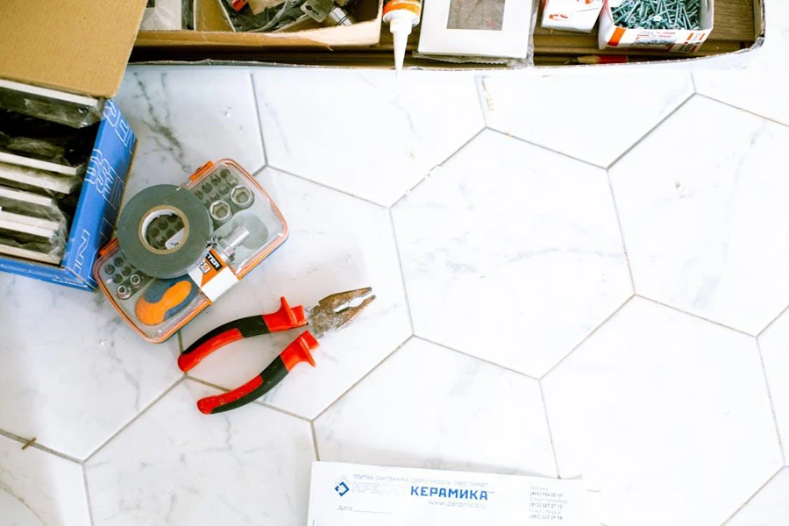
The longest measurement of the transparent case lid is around 16.2 cm.
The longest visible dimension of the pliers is 17.6 cm.
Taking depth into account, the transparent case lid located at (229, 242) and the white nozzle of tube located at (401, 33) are 23.6 cm apart.
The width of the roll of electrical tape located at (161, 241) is 8.0 cm.
